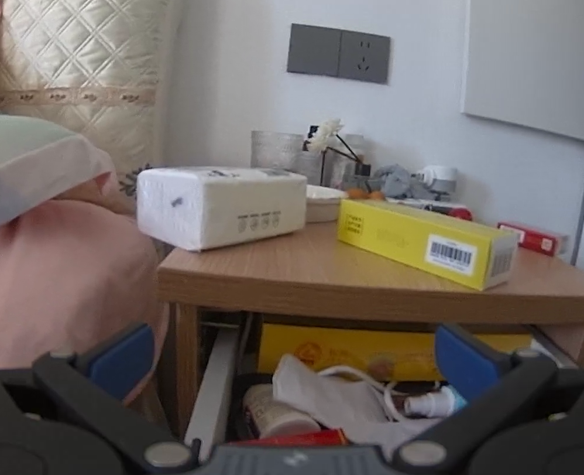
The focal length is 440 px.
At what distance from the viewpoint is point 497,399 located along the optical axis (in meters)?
0.073

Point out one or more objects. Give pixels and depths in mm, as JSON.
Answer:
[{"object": "long yellow box", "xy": [426, 235], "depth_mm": 336}, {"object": "white tissue pack", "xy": [221, 205], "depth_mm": 332}, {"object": "wooden nightstand", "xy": [361, 282], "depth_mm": 302}, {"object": "red pack", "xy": [534, 238], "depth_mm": 454}]

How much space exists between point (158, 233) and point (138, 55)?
345 millimetres

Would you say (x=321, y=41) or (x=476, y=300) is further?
(x=321, y=41)

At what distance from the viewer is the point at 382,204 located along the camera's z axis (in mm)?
423

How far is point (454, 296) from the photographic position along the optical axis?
0.975 feet

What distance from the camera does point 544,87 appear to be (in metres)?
0.688

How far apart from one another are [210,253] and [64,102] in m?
0.395

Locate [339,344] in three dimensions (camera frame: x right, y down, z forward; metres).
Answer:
(0.040, 0.090, 0.358)

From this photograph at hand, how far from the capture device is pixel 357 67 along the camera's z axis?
696 mm

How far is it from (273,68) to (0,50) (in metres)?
0.460

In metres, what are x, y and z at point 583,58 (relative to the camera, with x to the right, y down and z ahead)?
(0.585, -0.354, 0.670)

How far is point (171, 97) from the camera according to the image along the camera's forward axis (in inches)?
27.25

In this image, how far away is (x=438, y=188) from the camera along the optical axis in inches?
27.23

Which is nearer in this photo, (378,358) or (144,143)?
(378,358)

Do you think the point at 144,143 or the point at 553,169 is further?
the point at 553,169

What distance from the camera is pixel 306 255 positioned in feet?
1.171

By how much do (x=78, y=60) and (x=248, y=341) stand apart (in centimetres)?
46.9
